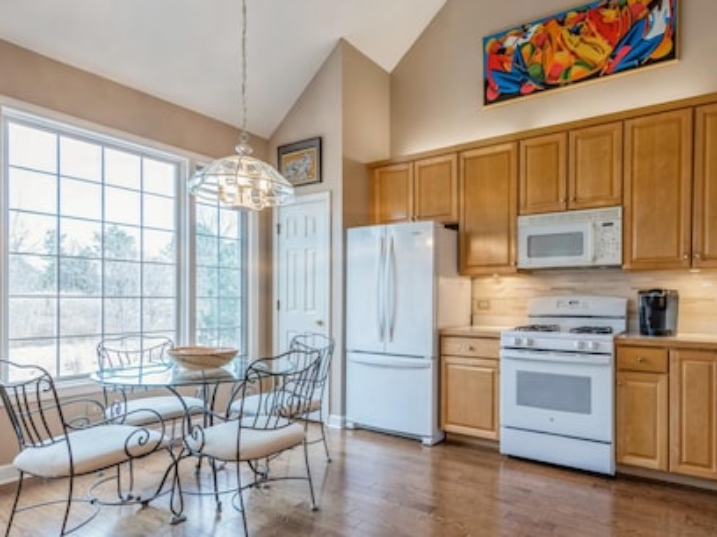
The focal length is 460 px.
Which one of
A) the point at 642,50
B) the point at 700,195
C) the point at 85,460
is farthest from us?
the point at 642,50

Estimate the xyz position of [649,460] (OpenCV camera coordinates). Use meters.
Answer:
(1.83, 1.21, 2.58)

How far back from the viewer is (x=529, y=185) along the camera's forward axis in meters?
3.42

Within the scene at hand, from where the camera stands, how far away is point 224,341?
455cm

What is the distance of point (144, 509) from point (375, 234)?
8.00 feet

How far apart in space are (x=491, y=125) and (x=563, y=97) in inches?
25.4

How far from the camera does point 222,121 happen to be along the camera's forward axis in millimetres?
4620

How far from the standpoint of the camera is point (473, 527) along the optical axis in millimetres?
2220

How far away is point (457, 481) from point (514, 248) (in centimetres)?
178

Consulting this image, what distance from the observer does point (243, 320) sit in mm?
4694

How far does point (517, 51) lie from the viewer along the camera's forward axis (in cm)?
391

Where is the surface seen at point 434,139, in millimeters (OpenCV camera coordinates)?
(765, -1221, 4415)

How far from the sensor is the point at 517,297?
3.77 m

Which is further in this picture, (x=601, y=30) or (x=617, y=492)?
(x=601, y=30)

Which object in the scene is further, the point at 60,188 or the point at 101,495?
the point at 60,188

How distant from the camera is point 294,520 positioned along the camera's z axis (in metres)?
2.43

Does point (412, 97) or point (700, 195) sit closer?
point (700, 195)

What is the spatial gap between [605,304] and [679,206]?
851 millimetres

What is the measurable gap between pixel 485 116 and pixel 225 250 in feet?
8.90

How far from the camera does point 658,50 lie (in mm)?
3182

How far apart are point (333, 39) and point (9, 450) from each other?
12.8 ft

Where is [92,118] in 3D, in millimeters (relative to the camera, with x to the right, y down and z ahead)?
(-1879, -1076, 3796)

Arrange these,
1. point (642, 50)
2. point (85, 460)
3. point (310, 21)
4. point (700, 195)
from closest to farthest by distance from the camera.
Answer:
point (85, 460) → point (700, 195) → point (642, 50) → point (310, 21)
